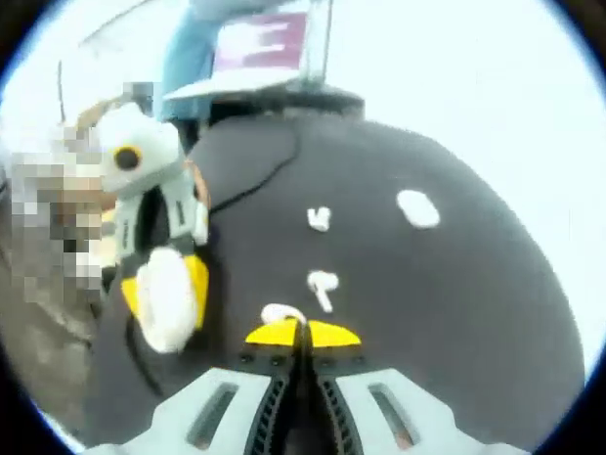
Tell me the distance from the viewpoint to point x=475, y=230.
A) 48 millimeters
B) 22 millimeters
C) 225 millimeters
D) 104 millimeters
C) 225 millimeters
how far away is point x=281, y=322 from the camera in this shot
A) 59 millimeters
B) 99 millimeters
B) 99 millimeters
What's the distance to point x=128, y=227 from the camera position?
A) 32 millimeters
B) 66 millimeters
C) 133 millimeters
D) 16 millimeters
C) 133 millimeters
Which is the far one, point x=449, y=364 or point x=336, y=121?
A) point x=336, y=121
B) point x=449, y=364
A) point x=336, y=121
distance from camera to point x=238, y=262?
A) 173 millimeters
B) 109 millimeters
A) 173 millimeters
